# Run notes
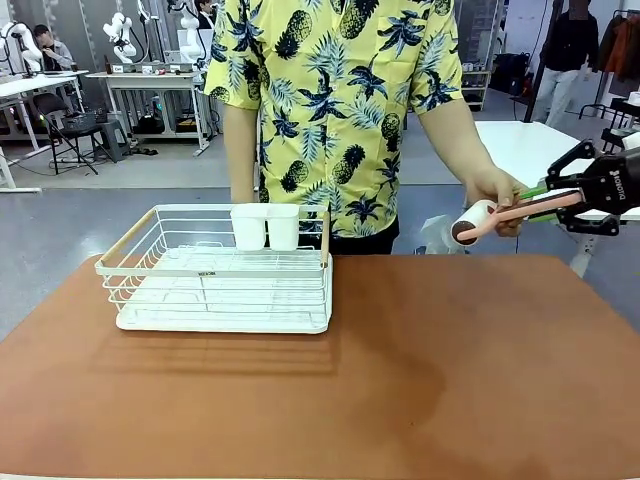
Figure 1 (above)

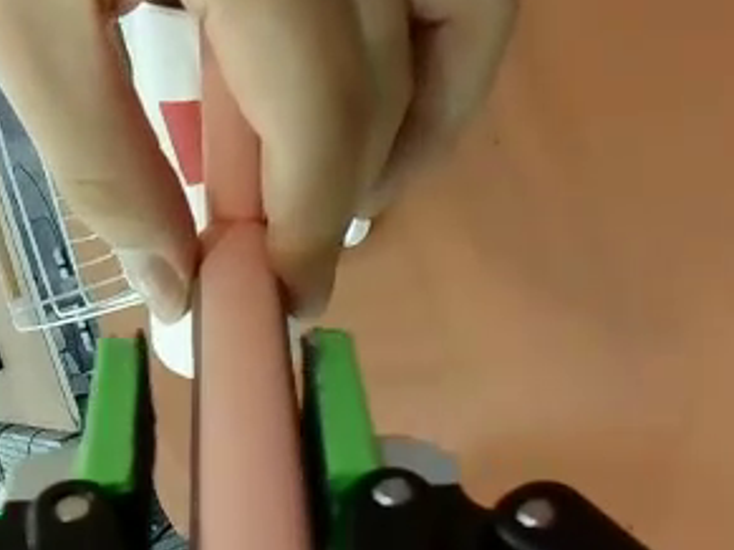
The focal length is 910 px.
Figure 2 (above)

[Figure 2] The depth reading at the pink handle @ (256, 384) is 0.140 m.
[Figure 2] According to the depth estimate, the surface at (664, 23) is 0.370 m from the camera.
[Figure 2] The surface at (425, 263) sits 0.546 m from the camera.
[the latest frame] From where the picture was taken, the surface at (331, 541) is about 0.119 m away.
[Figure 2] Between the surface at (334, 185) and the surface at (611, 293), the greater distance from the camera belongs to the surface at (611, 293).
